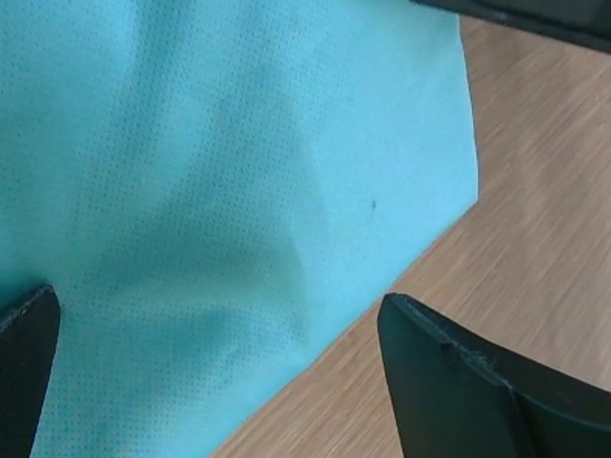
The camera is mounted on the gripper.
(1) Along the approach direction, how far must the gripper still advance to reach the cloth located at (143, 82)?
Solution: Roughly 0.033 metres.
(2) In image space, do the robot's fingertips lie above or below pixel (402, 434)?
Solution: Above.
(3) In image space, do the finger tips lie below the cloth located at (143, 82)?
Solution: Yes.
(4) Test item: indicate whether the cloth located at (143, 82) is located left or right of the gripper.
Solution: Left.
